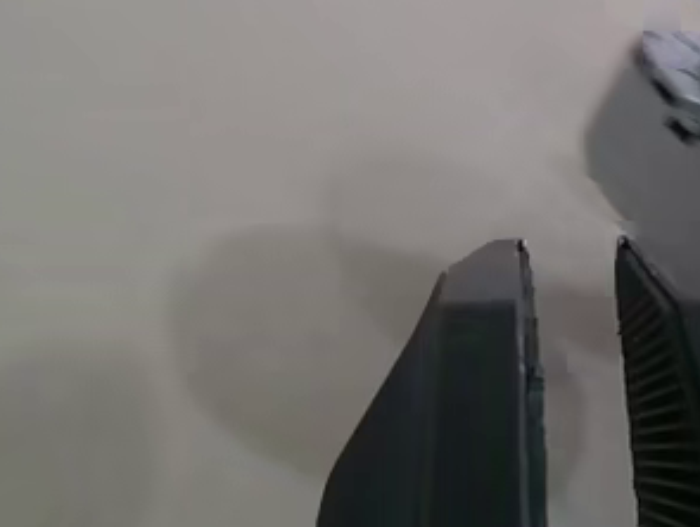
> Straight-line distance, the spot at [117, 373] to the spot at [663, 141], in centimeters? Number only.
13.3
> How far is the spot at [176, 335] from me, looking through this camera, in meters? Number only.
0.239
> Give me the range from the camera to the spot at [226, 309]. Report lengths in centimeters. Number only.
25.2
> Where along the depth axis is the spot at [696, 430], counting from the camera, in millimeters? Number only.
65
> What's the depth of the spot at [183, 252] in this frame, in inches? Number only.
10.4
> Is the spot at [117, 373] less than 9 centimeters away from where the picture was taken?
no
